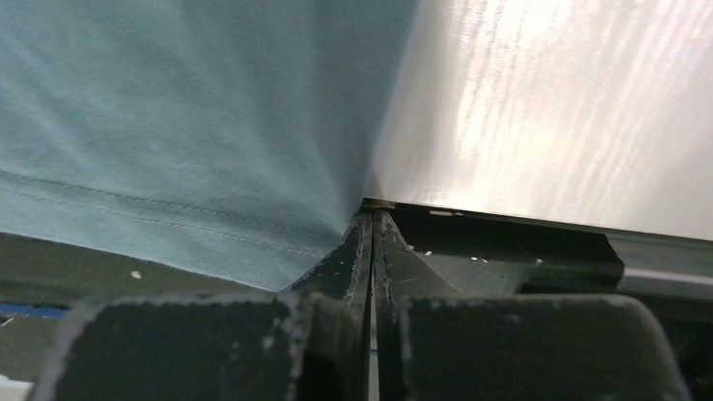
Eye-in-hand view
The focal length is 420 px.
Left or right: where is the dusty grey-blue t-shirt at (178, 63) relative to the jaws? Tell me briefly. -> Left, judging by the image.
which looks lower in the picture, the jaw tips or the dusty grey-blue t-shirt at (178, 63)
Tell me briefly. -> In the picture, the jaw tips appear lower than the dusty grey-blue t-shirt at (178, 63).
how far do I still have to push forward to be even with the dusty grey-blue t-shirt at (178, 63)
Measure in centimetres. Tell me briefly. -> About 1.3cm.
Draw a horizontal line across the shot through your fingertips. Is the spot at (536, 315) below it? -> Yes.
